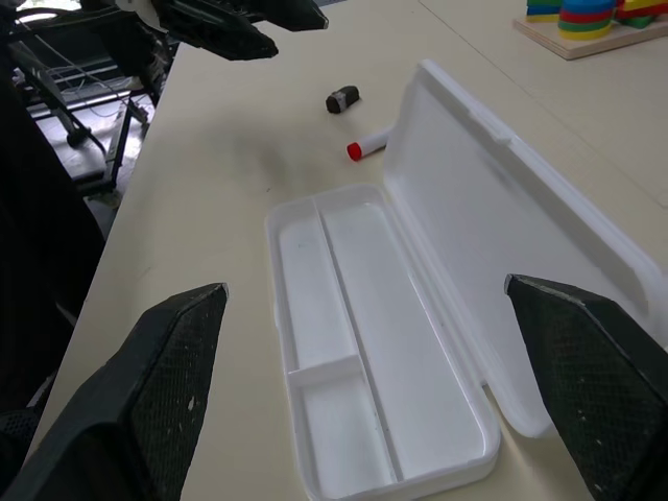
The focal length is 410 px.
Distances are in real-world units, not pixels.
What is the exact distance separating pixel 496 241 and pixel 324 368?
105 mm

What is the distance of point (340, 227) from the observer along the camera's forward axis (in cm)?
28.6

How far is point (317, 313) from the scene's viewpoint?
237 mm

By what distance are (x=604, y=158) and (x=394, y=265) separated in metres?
0.19

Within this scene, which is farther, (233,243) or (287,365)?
(233,243)

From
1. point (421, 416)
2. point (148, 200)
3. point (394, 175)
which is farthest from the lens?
point (148, 200)

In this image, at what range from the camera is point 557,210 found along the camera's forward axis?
0.463ft

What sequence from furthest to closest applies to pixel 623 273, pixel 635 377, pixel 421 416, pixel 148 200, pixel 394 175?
1. pixel 148 200
2. pixel 394 175
3. pixel 421 416
4. pixel 623 273
5. pixel 635 377

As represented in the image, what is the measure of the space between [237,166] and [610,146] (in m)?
0.30

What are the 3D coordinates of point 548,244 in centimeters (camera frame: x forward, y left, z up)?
(14.8, -8.0, 0.2)

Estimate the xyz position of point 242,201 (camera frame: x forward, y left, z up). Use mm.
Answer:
(331, 69, 39)

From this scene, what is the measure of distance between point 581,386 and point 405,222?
193mm

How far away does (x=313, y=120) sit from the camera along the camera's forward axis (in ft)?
1.34

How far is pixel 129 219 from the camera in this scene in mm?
342

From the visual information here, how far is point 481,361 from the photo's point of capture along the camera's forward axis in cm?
18.5

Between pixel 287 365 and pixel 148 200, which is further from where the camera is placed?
pixel 148 200

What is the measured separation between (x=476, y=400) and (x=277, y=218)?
183mm

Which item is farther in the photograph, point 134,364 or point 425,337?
point 425,337

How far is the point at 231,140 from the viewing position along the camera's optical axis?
406mm

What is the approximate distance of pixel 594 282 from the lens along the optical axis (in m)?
0.13

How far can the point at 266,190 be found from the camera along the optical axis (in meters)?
0.34

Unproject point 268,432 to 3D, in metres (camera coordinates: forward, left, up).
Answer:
(0.195, 0.029, -0.088)

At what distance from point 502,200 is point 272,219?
0.17m
